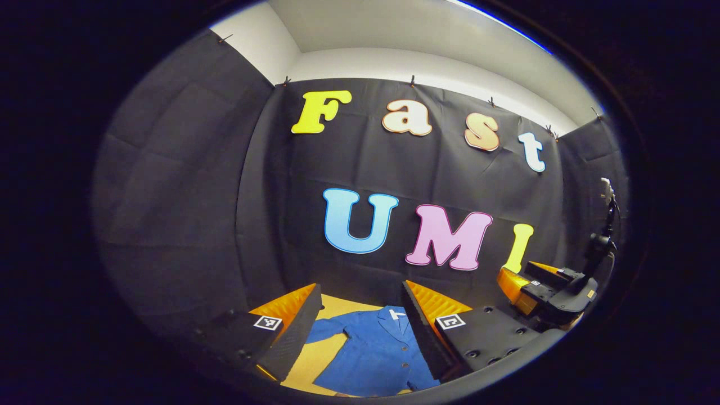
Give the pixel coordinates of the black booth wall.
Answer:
[185,191]

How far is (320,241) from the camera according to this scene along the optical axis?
2.687 ft

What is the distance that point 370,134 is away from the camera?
2.585ft

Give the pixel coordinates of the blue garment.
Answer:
(377,354)

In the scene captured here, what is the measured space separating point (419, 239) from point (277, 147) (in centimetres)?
87.8

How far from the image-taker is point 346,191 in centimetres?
79.4

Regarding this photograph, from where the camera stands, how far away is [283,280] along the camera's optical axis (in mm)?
896

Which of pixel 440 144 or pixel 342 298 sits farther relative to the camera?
pixel 342 298

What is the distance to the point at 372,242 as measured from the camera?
30.76 inches

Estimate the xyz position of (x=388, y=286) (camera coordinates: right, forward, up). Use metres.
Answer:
(0.133, 0.777, -0.426)

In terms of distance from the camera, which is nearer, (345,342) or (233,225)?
(345,342)

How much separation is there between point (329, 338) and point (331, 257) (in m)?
0.433

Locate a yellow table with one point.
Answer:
(323, 357)

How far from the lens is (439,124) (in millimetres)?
718

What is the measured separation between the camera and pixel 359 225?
789 mm

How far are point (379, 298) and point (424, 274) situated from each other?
25.8 centimetres

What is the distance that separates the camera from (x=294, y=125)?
2.687 feet

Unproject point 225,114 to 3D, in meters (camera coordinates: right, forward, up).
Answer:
(-0.700, 0.606, 0.551)

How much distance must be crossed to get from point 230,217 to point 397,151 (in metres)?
0.889
